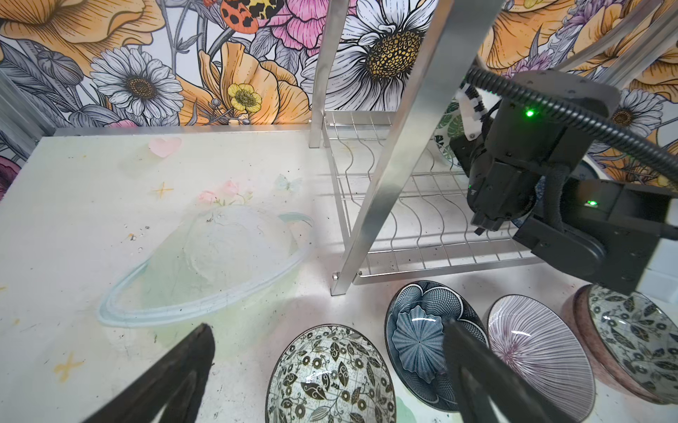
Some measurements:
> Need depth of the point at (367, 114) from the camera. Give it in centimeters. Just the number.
46.1
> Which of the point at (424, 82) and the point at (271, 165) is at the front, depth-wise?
point at (424, 82)
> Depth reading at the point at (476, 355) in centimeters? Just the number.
7.7
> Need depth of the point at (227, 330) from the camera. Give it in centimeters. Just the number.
28.3
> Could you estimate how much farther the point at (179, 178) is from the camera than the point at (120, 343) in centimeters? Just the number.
12.7
